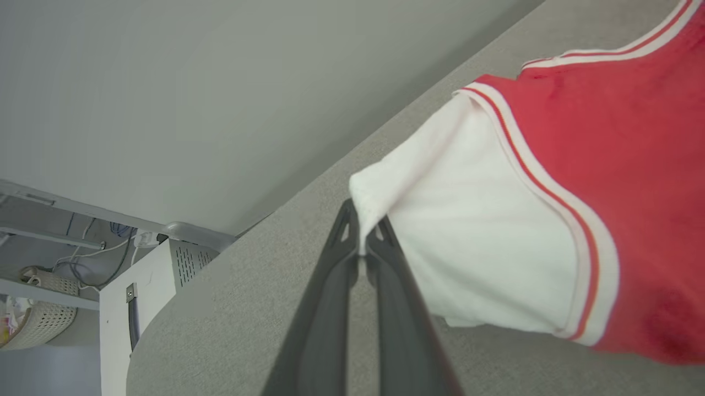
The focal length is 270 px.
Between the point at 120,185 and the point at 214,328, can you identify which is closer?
the point at 214,328

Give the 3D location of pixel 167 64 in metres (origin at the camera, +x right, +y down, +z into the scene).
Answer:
(-0.221, -0.153, 0.316)

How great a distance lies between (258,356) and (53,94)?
1.201 feet

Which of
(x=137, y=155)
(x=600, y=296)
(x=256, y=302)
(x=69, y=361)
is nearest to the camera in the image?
(x=600, y=296)

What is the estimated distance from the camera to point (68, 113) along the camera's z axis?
30.6cm

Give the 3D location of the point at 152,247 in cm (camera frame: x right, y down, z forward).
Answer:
(-64.5, 18.5, 86.0)

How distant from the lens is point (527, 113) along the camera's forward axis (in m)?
0.146

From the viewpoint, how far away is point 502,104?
14.6 cm

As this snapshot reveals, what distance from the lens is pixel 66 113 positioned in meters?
0.306

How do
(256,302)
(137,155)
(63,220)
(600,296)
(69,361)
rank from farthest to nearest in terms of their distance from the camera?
1. (63,220)
2. (69,361)
3. (137,155)
4. (256,302)
5. (600,296)

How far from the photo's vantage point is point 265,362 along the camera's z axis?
23.3cm

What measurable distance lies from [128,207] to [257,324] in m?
0.374

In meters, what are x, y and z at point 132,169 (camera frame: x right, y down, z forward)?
(-0.336, -0.032, 0.405)

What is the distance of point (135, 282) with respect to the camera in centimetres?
62.7

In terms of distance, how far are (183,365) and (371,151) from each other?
0.988ft

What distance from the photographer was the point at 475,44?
499 mm

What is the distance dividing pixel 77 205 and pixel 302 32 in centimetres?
44.2

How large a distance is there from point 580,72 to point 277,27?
325 millimetres

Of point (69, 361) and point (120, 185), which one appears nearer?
point (120, 185)

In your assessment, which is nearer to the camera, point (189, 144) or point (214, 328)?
point (214, 328)

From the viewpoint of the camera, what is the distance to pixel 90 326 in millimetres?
875

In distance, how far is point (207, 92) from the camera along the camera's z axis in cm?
36.4

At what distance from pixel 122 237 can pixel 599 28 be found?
137.9cm
